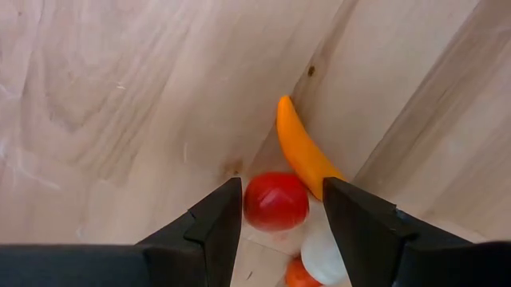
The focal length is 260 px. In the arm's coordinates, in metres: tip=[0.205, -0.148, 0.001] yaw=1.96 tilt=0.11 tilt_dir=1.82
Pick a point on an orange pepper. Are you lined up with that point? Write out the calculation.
Orange pepper: at (303, 147)
Spot straight below the gripper: (281, 191)
Error right in the picture ≈ 0.009 m
Error up in the picture ≈ 0.019 m
Picture right, in the arm's axes = (cos(yaw), sin(yaw)) = (cos(1.96), sin(1.96)) = (-0.379, 0.925)
Picture up, in the arm's axes = (-sin(yaw), cos(yaw)) = (-0.925, -0.379)
Move = error right × picture right + error up × picture up = 0.009 × (-0.379, 0.925) + 0.019 × (-0.925, -0.379) = (-0.021, 0.001) m
New position = tip + move = (0.205, -0.148) + (-0.021, 0.001) = (0.184, -0.147) m
Length of the move = √((-0.021)² + 0.001²) = 0.021 m
Lined up (within 0.02 m)? 0.021 ≥ 0.02, so no
